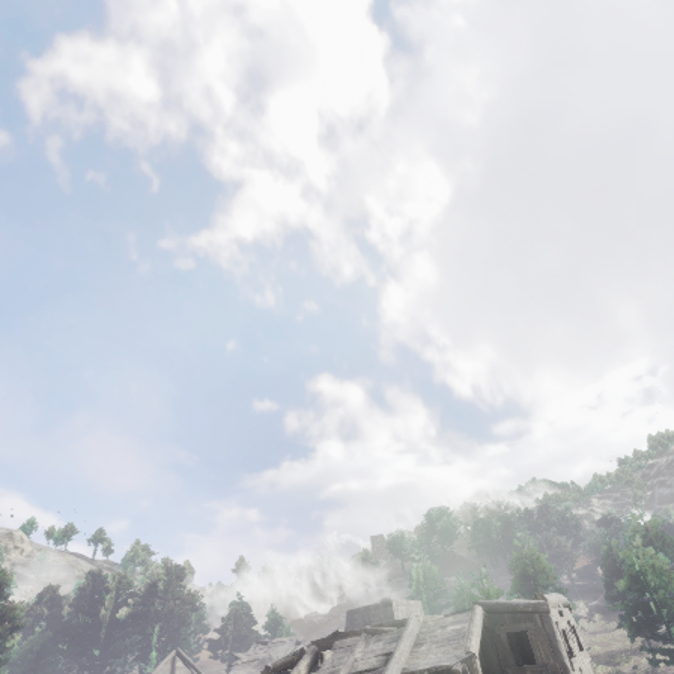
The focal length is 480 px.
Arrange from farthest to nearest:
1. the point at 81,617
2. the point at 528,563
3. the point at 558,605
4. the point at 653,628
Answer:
the point at 81,617 → the point at 528,563 → the point at 653,628 → the point at 558,605

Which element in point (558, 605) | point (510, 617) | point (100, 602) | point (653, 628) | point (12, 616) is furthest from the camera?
point (100, 602)

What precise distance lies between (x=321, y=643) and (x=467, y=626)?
21.2ft

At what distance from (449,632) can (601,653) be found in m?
41.9

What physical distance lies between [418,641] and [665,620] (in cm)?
2026

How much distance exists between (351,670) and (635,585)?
22.0 meters

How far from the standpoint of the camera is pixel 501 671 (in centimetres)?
1497

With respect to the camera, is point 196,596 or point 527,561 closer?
point 527,561

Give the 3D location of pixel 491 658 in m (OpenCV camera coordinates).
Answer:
(5.25, 10.83, 15.19)

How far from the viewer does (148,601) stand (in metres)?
59.8

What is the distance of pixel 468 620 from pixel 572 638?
4.38m

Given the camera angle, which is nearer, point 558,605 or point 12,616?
point 558,605

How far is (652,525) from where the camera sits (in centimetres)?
3666

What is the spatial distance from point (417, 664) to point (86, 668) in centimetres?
6091

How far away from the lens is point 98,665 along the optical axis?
193ft

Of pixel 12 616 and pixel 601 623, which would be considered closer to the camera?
pixel 12 616

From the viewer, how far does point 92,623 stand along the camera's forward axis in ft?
191

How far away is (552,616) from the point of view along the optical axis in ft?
50.1

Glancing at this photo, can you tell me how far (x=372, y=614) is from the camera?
36.1 meters

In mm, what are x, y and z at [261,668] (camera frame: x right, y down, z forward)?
(-5858, 27481, 39496)

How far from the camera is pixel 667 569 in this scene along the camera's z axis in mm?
26677

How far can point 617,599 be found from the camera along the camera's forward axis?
1532 inches

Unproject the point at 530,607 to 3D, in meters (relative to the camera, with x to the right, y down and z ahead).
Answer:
(6.66, 9.28, 15.36)
